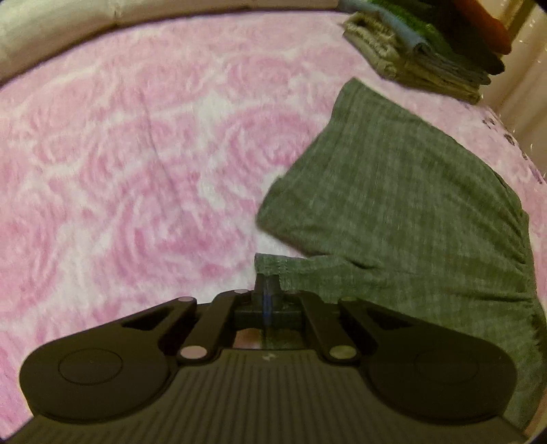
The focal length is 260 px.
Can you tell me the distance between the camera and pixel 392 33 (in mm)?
313

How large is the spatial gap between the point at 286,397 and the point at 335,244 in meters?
0.150

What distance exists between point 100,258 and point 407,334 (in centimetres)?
19.2

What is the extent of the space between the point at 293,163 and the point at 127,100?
0.649 ft

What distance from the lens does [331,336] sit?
0.068 m

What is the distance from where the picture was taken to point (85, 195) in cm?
17.6

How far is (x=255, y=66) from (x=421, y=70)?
302mm

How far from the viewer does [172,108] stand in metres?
0.235

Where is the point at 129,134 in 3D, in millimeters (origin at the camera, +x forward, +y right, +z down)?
(212, -136, -81)

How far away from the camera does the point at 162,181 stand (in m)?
0.195

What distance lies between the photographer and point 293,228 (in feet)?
0.620

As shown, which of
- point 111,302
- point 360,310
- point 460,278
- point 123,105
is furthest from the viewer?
point 123,105

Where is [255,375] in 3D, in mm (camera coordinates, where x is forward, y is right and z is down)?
(53, -3, 38)

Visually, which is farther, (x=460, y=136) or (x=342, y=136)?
(x=460, y=136)

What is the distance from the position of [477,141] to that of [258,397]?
0.488 meters

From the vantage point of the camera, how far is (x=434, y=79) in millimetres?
356

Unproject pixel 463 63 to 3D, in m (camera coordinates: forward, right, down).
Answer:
(0.327, 0.386, -0.308)

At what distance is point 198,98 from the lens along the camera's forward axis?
0.812ft

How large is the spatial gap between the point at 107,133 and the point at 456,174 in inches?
15.84

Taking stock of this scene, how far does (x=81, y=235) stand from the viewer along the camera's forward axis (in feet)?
0.528

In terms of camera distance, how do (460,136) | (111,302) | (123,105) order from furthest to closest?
(460,136) → (123,105) → (111,302)

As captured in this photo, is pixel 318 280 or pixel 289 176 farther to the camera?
pixel 289 176

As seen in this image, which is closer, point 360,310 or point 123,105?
point 360,310
